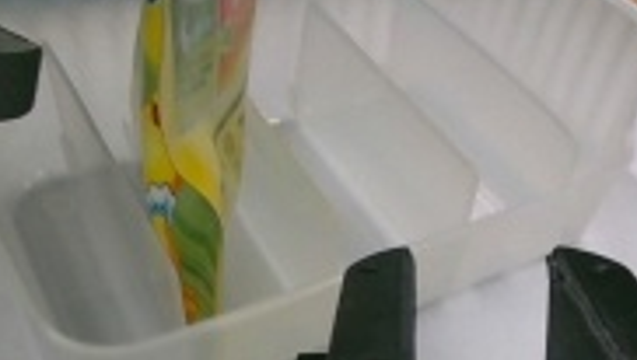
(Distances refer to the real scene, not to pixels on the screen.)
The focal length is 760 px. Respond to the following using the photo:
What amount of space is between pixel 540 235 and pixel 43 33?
7.91 inches

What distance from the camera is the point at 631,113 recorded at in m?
0.287

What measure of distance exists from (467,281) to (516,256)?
0.92 inches

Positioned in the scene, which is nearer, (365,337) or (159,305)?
(365,337)

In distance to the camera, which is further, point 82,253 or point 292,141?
point 292,141

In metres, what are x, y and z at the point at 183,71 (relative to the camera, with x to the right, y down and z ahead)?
(-0.031, -0.025, 0.192)

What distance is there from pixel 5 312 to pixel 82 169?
64 millimetres

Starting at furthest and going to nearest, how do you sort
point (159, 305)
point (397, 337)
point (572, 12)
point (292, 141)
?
point (292, 141) → point (572, 12) → point (159, 305) → point (397, 337)

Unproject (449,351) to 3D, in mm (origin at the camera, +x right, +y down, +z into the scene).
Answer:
(49, 63, 272)

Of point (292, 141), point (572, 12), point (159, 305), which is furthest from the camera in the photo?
point (292, 141)

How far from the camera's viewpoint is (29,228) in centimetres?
30.6

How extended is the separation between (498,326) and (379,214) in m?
0.070

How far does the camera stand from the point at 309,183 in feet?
0.896

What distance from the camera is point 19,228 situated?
30.6 centimetres

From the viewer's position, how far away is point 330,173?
341 millimetres

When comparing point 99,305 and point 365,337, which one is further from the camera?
point 99,305

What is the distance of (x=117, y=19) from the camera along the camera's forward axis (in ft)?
1.014

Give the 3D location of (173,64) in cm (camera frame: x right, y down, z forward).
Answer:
(-3.4, -2.7, 19.5)

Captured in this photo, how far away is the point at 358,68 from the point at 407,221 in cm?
6.5

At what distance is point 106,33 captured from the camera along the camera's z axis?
12.26 inches

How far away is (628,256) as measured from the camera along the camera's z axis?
31.6cm

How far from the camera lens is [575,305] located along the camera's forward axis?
0.085 metres

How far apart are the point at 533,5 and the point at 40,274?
0.226 metres
